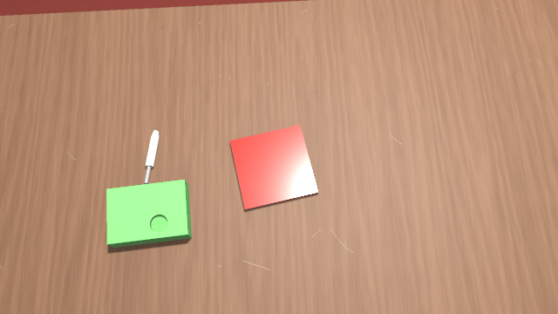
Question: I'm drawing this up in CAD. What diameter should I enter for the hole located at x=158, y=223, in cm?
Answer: around 1.7 centimetres

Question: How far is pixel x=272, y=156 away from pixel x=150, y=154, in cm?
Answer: around 12.2 centimetres

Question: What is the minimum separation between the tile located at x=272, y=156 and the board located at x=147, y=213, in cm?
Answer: around 4.9 centimetres

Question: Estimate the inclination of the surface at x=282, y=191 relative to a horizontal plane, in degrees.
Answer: around 0°

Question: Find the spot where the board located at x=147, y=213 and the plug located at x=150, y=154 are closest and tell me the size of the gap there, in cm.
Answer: around 0.5 centimetres

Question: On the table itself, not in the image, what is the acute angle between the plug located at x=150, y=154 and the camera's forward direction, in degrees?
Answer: around 10°

